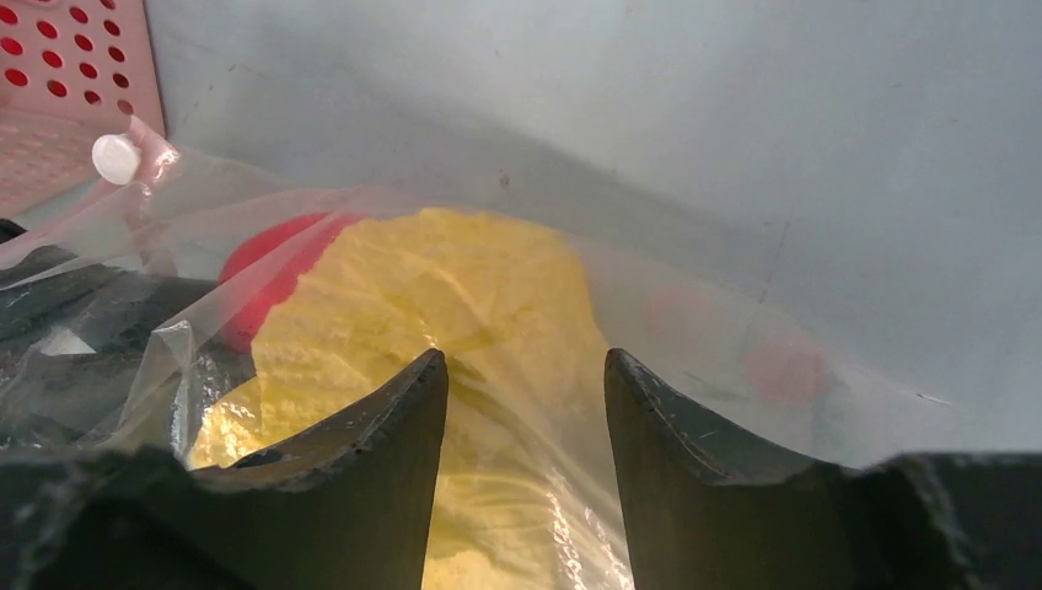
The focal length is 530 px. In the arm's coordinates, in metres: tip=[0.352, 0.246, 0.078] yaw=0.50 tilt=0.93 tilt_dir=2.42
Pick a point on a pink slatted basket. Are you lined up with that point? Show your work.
Pink slatted basket: at (78, 82)
Where the gripper would land if it went straight down: (541, 353)
Gap right in the picture ≈ -0.252 m
Gap up in the picture ≈ 0.124 m
Picture right, in the arm's axes = (cos(yaw), sin(yaw)) = (cos(0.50), sin(0.50)) = (0.878, 0.479)
Picture up, in the arm's axes = (-sin(yaw), cos(yaw)) = (-0.479, 0.878)
Move = gap right · picture right + gap up · picture up = -0.252 · (0.878, 0.479) + 0.124 · (-0.479, 0.878) = (-0.281, -0.012) m
Goal = tip + move = (0.352, 0.246) + (-0.281, -0.012) = (0.071, 0.234) m
Length of the move = √((-0.281)² + (-0.012)²) = 0.281 m
Lined up (within 0.02 m)? 0.281 ≥ 0.02, so no
